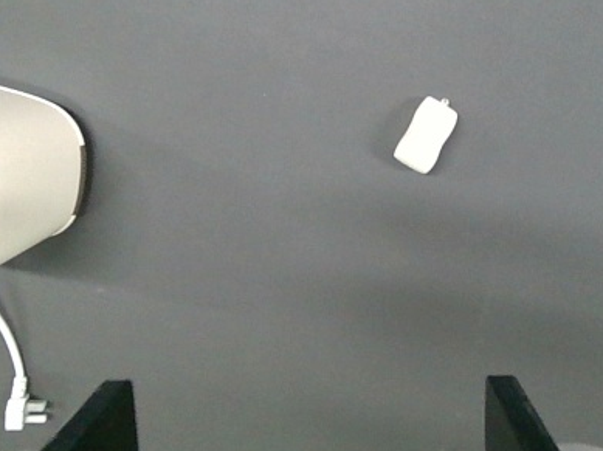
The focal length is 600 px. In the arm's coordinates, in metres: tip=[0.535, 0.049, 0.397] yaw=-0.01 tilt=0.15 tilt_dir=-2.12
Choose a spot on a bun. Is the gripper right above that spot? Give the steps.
Bun: at (423, 138)
Spot straight below the gripper: (371, 164)
Gap right in the image ≈ 0.047 m
Gap up in the image ≈ 0.026 m
Image right, in the arm's axes = (cos(yaw), sin(yaw)) = (cos(-0.01), sin(-0.01)) = (1.000, -0.010)
Image up, in the arm's axes = (-sin(yaw), cos(yaw)) = (0.010, 1.000)
Move = gap right × image right + gap up × image up = 0.047 × (1.000, -0.010) + 0.026 × (0.010, 1.000) = (0.047, 0.026) m
Target = tip + move = (0.535, 0.049) + (0.047, 0.026) = (0.582, 0.075) m
Length of the move = √(0.047² + 0.026²) = 0.054 m
Lined up (within 0.02 m)? 0.054 ≥ 0.02, so no
